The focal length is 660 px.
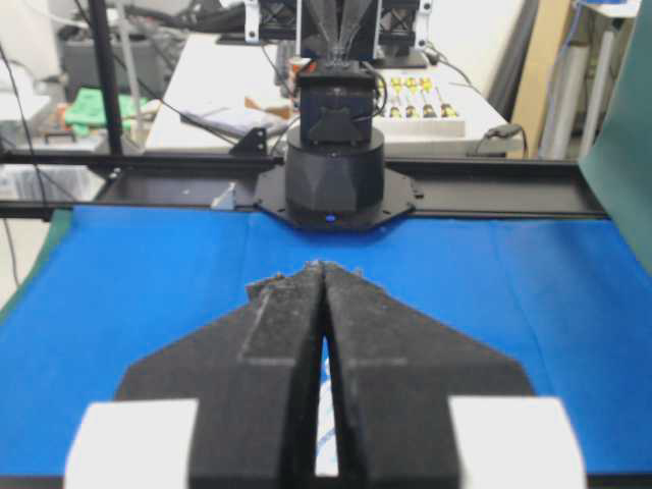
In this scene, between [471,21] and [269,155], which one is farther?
[471,21]

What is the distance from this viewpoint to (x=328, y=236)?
0.75 meters

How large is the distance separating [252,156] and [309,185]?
0.653 feet

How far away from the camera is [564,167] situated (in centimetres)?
88.3

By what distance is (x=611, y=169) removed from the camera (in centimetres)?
78.6

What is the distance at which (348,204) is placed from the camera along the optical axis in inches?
30.66

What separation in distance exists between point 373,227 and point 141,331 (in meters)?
0.28

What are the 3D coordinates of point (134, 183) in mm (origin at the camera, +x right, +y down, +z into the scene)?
(-260, -97, 922)

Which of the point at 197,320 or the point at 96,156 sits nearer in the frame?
the point at 197,320

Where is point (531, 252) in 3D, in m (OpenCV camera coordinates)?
(0.221, -0.002, 0.700)

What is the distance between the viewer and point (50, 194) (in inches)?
35.72

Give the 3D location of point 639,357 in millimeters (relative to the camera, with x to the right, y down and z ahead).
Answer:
(264, 86, 549)

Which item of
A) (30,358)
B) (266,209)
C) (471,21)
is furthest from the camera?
(471,21)

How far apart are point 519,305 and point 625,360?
0.11m

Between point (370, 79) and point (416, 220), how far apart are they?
17.0 centimetres

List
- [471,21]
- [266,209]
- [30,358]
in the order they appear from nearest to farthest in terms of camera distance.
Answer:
[30,358]
[266,209]
[471,21]

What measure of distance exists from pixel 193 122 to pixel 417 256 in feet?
2.00

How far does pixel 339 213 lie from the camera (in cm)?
77.7

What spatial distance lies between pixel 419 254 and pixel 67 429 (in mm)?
383

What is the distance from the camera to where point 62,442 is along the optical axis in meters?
0.51

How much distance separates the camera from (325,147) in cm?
76.6

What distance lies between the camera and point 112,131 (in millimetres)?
1010
